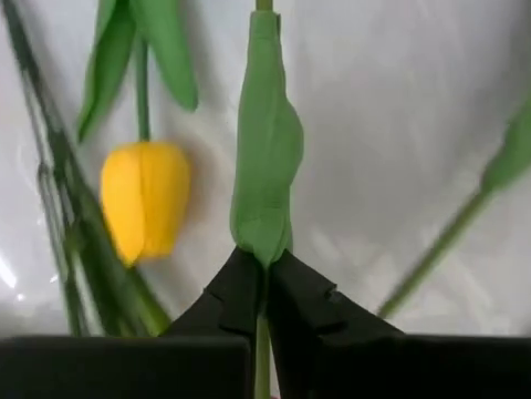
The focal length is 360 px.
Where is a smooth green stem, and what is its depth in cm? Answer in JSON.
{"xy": [474, 206], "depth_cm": 12.3}
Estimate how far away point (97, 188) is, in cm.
16.6
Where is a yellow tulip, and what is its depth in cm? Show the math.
Position in the image: (146, 170)
Endpoints: (145, 142), (145, 257)
Size in pixels = 257 - 142 = 115 px
Physical size ≈ 4.4 cm
Distance = focal length * physical size / size in pixels = 360 * 4.4 / 115 = 13.8 cm
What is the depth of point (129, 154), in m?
0.134
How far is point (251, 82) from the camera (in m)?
0.094
